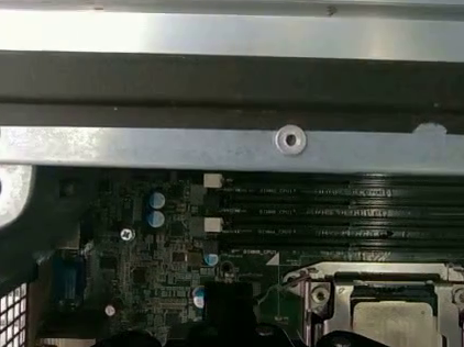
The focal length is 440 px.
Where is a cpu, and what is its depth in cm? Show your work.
Pixel: (396, 313)
Opposite edges: (355, 305), (439, 336)
Size in the image = √((439 − 355)² + (336 − 305)²) = 90 px
Real size ≈ 4.3 cm
Depth = focal length × real size ÷ size in the image = 440 × 4.3 ÷ 90 = 21.0 cm
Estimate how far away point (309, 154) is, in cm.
7.1
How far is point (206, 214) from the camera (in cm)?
20.4
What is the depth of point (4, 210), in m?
0.072
